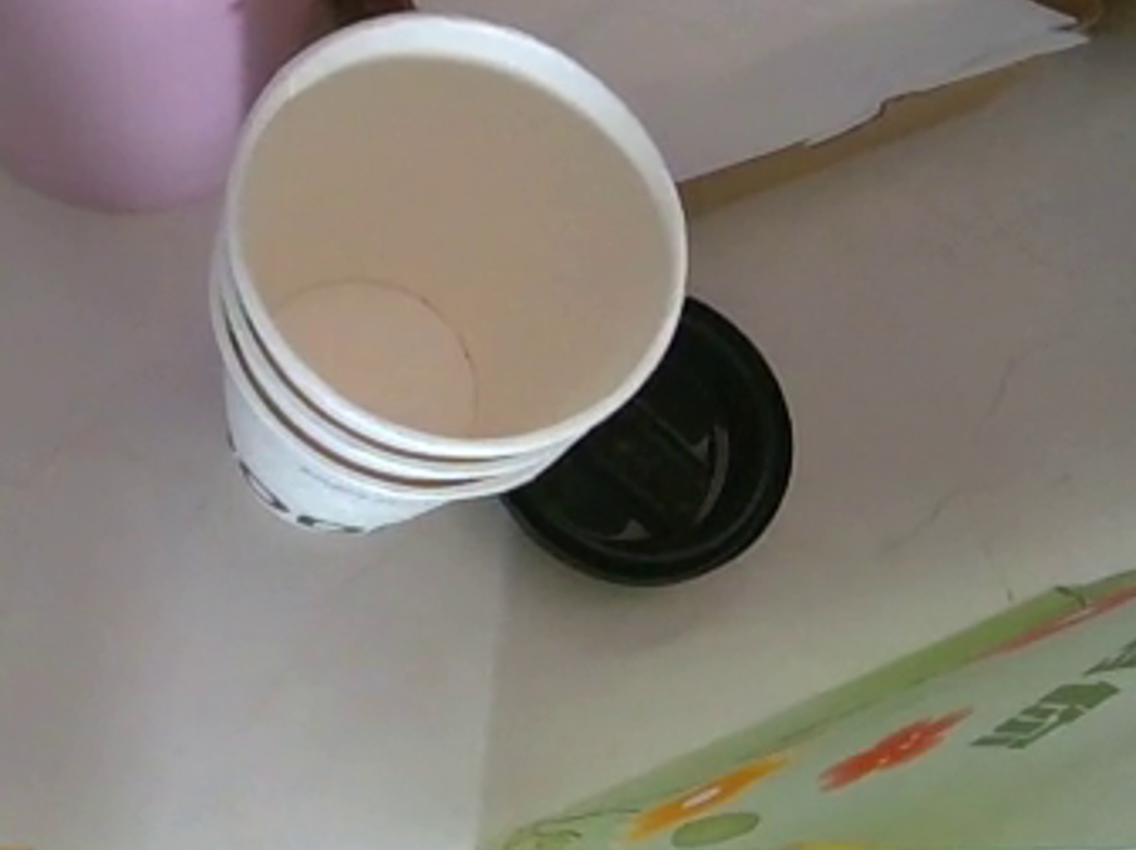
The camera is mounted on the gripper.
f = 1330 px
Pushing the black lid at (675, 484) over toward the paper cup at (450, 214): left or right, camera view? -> Left
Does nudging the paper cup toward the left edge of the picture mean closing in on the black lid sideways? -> No
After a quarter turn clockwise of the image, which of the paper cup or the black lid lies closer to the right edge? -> The paper cup
